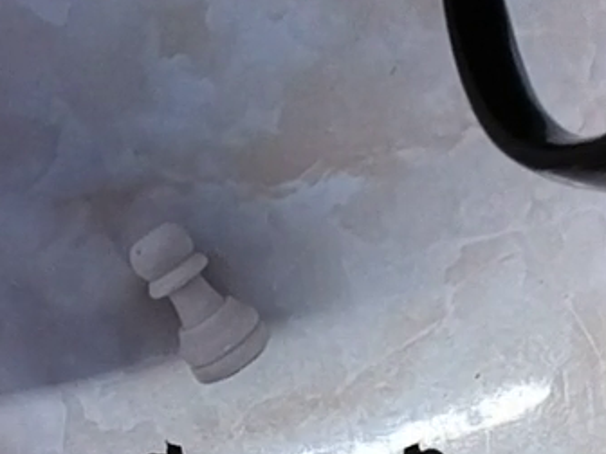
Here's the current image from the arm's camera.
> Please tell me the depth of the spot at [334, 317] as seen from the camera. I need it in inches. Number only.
5.0
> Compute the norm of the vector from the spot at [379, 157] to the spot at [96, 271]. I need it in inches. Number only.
2.3
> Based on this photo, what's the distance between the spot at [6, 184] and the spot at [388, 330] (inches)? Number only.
3.1
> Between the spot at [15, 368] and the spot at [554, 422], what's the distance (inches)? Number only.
4.9
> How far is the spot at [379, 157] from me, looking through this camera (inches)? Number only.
4.8
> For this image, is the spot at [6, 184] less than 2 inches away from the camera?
no
